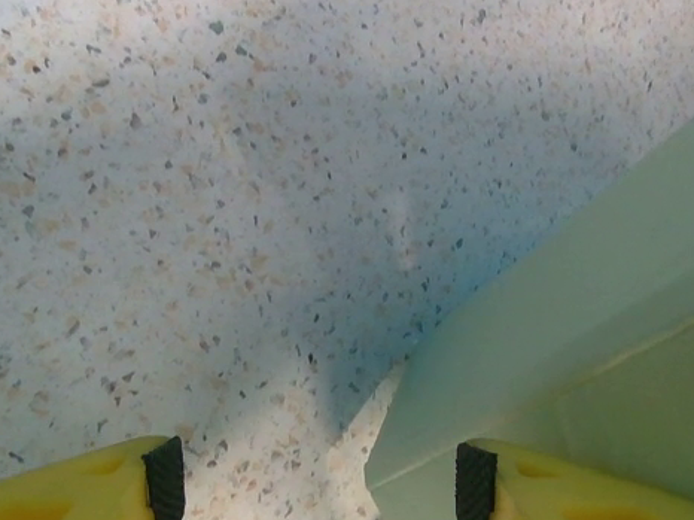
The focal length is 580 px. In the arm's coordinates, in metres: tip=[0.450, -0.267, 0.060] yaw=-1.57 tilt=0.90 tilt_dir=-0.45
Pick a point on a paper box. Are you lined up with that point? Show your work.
Paper box: at (608, 331)
Where the gripper would land if lowered straight down: (220, 460)
Gap right in the picture ≈ 0.024 m
Gap up in the picture ≈ 0.018 m
Picture right, in the arm's axes = (cos(yaw), sin(yaw)) = (cos(-1.57), sin(-1.57)) = (0.001, -1.000)
Picture up, in the arm's axes = (-sin(yaw), cos(yaw)) = (1.000, 0.001)
Move = gap right * picture right + gap up * picture up = 0.024 * (0.001, -1.000) + 0.018 * (1.000, 0.001) = (0.018, -0.024) m
Goal = tip + move = (0.450, -0.267) + (0.018, -0.024) = (0.468, -0.291) m
Length of the move = sqrt(0.018^2 + (-0.024)^2) = 0.030 m
Lined up (within 0.02 m)? 0.030 >= 0.02, so no
